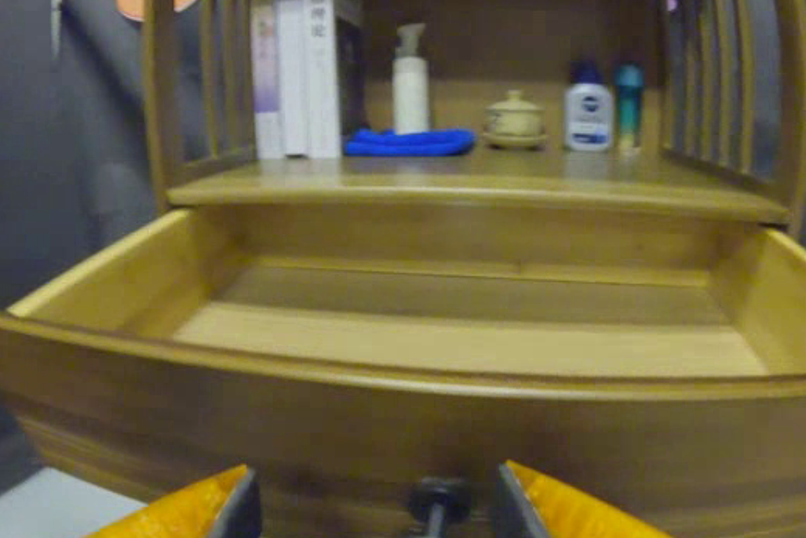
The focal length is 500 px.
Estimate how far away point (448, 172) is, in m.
0.450
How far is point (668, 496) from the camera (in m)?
0.149
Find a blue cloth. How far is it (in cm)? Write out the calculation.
Pixel: (444, 141)
Opposite edges: (344, 144), (473, 141)
Apparent size = sqrt((473 - 344)^2 + (144 - 141)^2) = 129 px
Real size ≈ 15.3 cm
Distance from the camera = focal length * real size / apparent size = 500 * 15.3 / 129 = 59.3 cm
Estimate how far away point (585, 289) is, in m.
0.460
